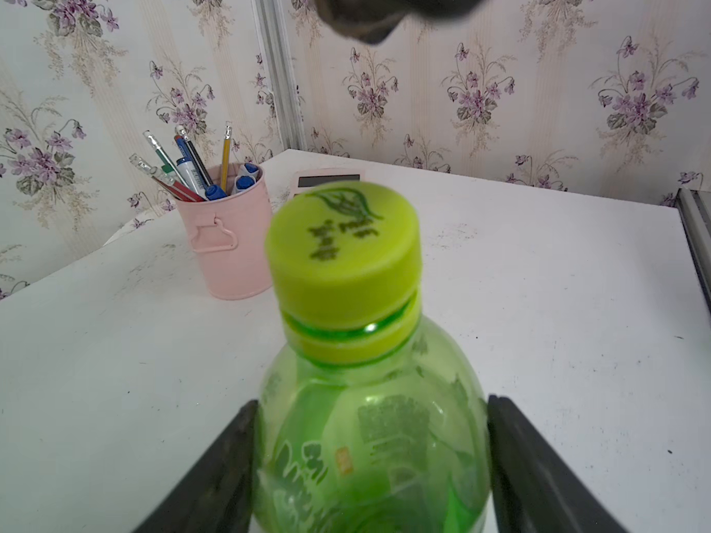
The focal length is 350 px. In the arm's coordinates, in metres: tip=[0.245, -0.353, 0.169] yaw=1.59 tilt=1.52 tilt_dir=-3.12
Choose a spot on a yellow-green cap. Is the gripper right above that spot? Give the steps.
Yellow-green cap: at (343, 252)
Spot straight below the gripper: (380, 415)
Error right in the picture: about -0.004 m
Error up in the picture: about -0.006 m (measured parallel to the ground, though from here the point appears above the landing spot)
Picture right, in the arm's axes = (cos(yaw), sin(yaw)) = (cos(1.59), sin(1.59)) = (-0.019, 1.000)
Picture up, in the arm's axes = (-sin(yaw), cos(yaw)) = (-1.000, -0.019)
Move = error right * picture right + error up * picture up = -0.004 * (-0.019, 1.000) + (-0.006) * (-1.000, -0.019) = (0.006, -0.004) m
Target = tip + move = (0.245, -0.353) + (0.006, -0.004) = (0.251, -0.357) m
Distance to move = sqrt(0.006^2 + (-0.004)^2) = 0.007 m
Lined up (within 0.02 m)? 0.007 < 0.02, so yes
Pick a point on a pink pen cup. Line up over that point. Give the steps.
Pink pen cup: at (225, 239)
Spot straight below the gripper: (380, 415)
Error right in the picture: about -0.161 m
Error up in the picture: about 0.234 m
Picture right, in the arm's axes = (cos(yaw), sin(yaw)) = (cos(1.59), sin(1.59)) = (-0.019, 1.000)
Picture up, in the arm's axes = (-sin(yaw), cos(yaw)) = (-1.000, -0.019)
Move = error right * picture right + error up * picture up = -0.161 * (-0.019, 1.000) + 0.234 * (-1.000, -0.019) = (-0.231, -0.165) m
Target = tip + move = (0.245, -0.353) + (-0.231, -0.165) = (0.014, -0.518) m
Distance to move = sqrt((-0.231)^2 + (-0.165)^2) = 0.284 m
Already lined up (within 0.02 m)? 0.284 >= 0.02, so no
